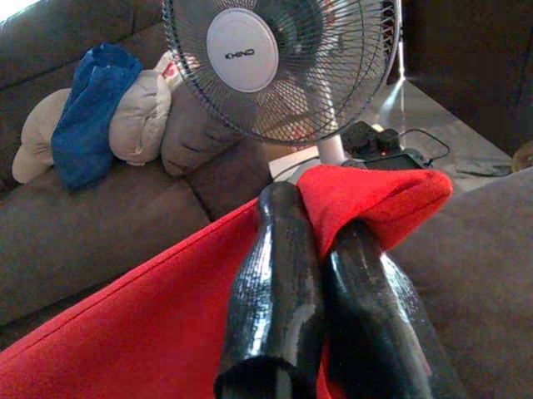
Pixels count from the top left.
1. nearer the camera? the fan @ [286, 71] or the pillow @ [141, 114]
fan
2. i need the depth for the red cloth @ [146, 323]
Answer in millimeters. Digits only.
95
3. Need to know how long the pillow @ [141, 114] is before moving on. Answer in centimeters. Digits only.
24.4
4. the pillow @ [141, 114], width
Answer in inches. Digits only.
4.7
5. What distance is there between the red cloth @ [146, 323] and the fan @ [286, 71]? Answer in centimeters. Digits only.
42.3
